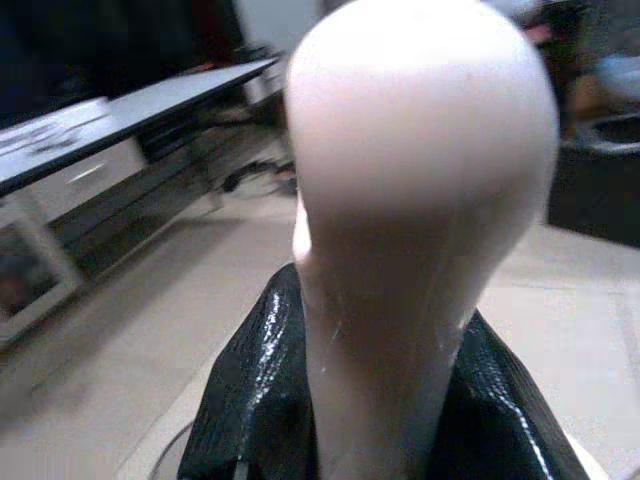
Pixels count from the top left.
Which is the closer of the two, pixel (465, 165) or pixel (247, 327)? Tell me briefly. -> Between pixel (465, 165) and pixel (247, 327), the one closer to the camera is pixel (465, 165).
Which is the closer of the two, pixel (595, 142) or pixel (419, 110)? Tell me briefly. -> Between pixel (595, 142) and pixel (419, 110), the one closer to the camera is pixel (419, 110).
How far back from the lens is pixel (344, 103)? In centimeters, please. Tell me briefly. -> Looking through the camera, pixel (344, 103) is about 5.1 cm away.
